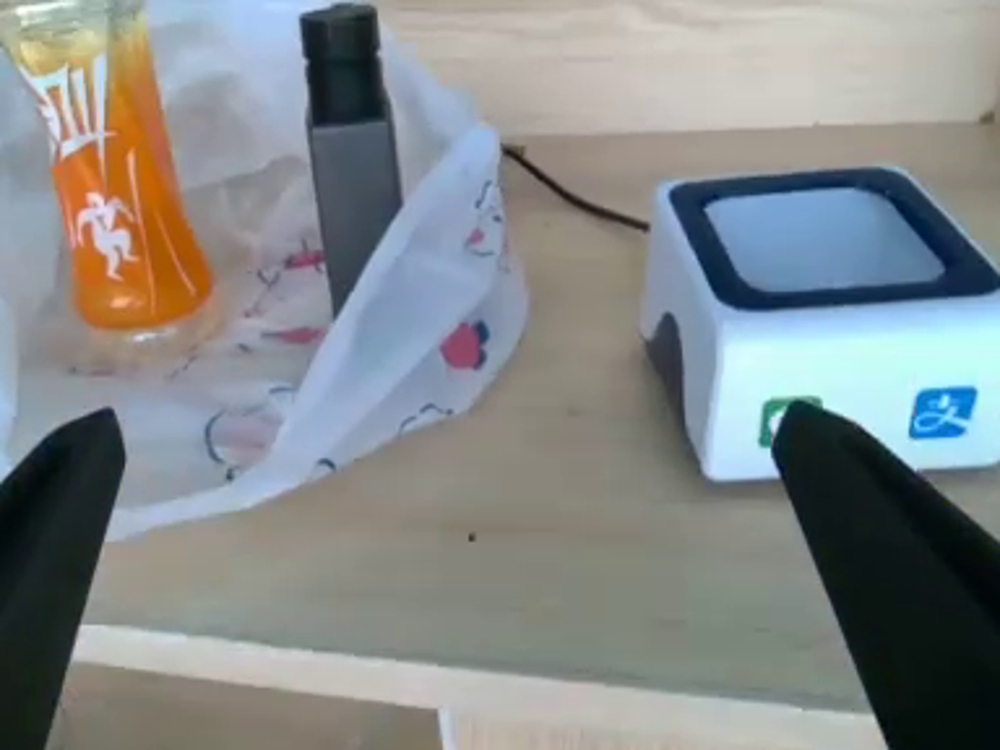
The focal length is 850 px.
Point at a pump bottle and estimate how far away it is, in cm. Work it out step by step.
Position in the image: (352, 131)
Endpoints: (310, 162), (393, 152)
Size in pixels = sqrt((393 - 310)^2 + (162 - 152)^2) = 84 px
Actual size ≈ 3.5 cm
Distance = focal length * actual size / size in pixels = 850 * 3.5 / 84 = 35.4 cm
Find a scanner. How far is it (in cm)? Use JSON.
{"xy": [842, 311], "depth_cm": 27.8}
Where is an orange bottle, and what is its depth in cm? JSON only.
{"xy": [97, 170], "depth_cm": 36.8}
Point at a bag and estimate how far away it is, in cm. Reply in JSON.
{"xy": [319, 391], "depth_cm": 30.8}
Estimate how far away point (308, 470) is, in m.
0.30
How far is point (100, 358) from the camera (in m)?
0.41
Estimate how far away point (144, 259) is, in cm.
39.5
